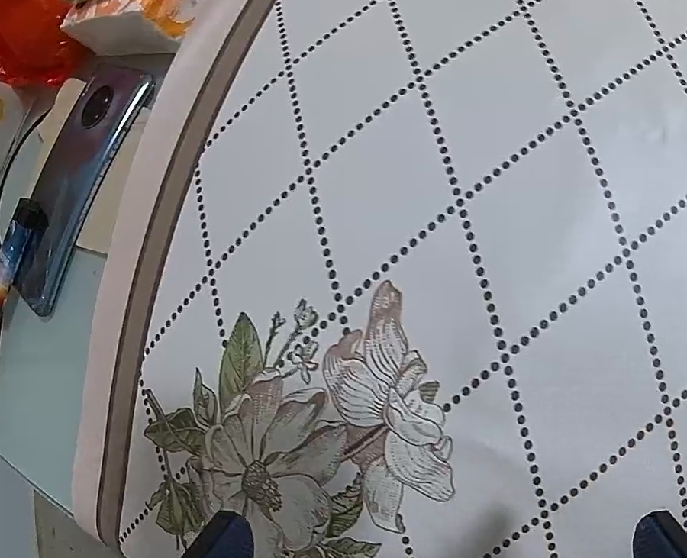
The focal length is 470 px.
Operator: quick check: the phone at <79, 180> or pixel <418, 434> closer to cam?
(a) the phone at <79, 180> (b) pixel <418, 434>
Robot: (b)
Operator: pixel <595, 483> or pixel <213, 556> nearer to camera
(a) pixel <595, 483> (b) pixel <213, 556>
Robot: (b)
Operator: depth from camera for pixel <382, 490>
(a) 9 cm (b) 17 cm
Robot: (b)
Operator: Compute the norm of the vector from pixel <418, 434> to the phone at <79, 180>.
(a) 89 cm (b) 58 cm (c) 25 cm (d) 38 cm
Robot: (c)
